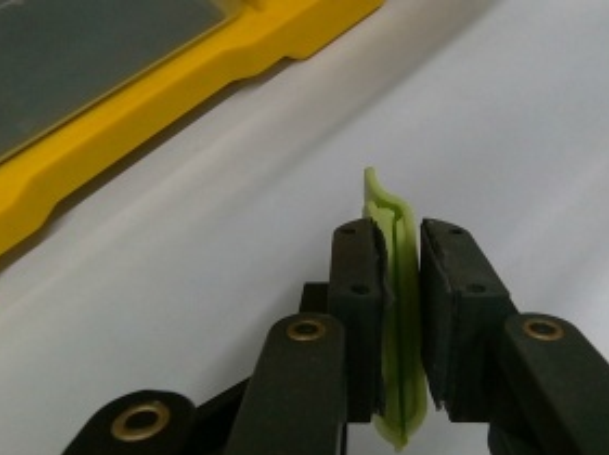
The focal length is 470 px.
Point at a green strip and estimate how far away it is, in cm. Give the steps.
Position in the image: (386, 209)
Opposite edges: (390, 194), (403, 445)
Apparent size = sqrt((403 - 390)^2 + (445 - 194)^2) = 251 px
True size: about 4.9 cm
Depth = focal length * true size / apparent size = 470 * 4.9 / 251 = 9.2 cm
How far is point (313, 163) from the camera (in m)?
0.17
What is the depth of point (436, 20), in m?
0.21
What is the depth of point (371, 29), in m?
0.21
